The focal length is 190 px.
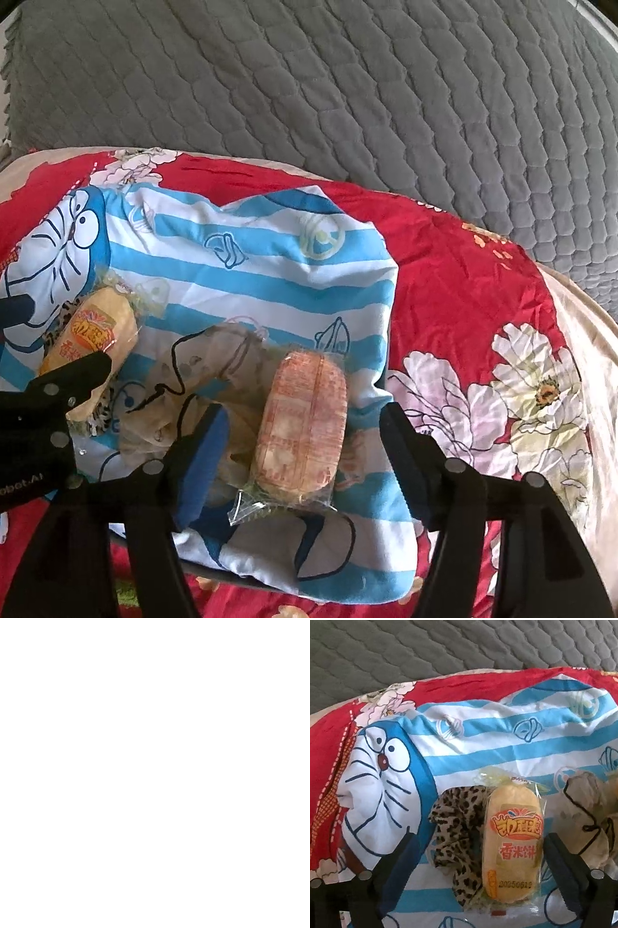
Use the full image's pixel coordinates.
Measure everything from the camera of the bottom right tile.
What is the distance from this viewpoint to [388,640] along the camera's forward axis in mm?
293

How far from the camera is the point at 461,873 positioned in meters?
0.121

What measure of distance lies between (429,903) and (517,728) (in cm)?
18.8

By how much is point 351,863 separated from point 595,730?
0.275m

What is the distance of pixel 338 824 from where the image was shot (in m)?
0.181

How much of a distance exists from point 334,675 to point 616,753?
519 mm

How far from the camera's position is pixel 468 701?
21.2 cm

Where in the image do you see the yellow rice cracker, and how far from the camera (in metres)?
[511, 848], 0.108 metres

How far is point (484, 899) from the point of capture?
10.9cm

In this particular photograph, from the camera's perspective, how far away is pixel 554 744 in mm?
198

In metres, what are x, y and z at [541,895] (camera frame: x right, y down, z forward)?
(0.061, 0.099, 0.125)

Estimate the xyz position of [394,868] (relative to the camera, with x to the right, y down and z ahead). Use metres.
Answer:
(-0.032, 0.041, 0.074)

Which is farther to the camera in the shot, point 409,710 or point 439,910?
point 409,710

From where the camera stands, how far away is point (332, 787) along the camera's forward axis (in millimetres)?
203

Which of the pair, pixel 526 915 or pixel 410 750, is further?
pixel 410 750

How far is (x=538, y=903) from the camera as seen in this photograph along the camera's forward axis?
12.2cm

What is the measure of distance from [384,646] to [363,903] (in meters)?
0.412

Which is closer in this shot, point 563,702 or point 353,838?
point 353,838

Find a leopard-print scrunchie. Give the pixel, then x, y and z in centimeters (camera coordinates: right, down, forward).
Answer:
(455,835), at (-0.7, 4.6, 14.0)
